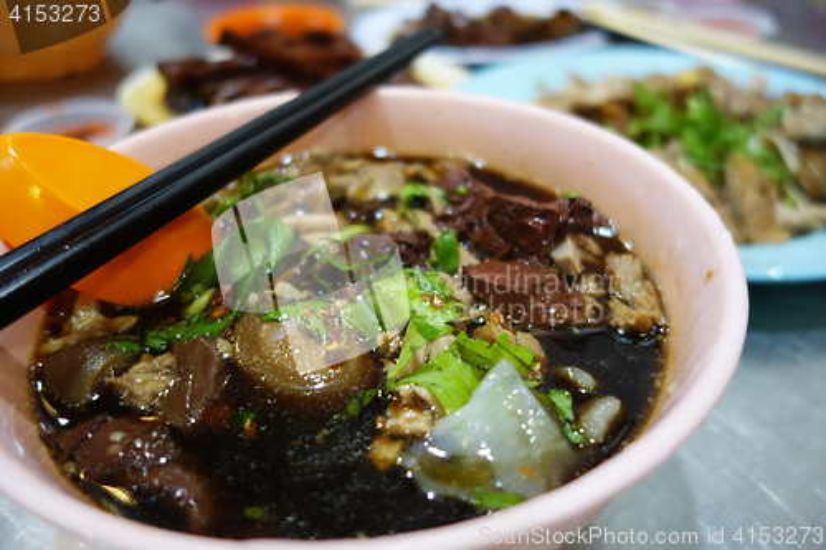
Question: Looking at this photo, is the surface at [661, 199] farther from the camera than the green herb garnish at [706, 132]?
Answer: No

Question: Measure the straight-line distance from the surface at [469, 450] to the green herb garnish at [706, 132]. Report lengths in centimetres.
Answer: 19.6 cm

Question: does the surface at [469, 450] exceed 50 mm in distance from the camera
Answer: Yes

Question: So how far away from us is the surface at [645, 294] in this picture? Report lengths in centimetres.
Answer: 15.0 cm

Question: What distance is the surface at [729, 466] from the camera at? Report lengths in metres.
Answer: 0.158 m

